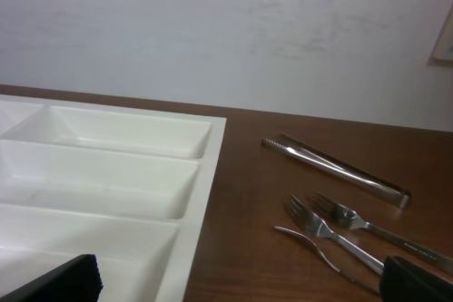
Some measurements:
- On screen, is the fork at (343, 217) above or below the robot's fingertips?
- above
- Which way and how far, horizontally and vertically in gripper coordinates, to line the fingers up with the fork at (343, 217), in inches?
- 4.8 in right, 5.1 in down
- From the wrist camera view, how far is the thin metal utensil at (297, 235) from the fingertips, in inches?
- 9.5 in
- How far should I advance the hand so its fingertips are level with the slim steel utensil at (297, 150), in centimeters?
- 36.6 cm
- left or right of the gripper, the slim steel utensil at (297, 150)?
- right
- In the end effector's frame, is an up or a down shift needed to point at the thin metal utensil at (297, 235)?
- down
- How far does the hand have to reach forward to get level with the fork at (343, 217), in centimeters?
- 21.4 cm
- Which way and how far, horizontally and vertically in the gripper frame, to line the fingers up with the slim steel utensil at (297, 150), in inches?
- 3.7 in right, 4.2 in down
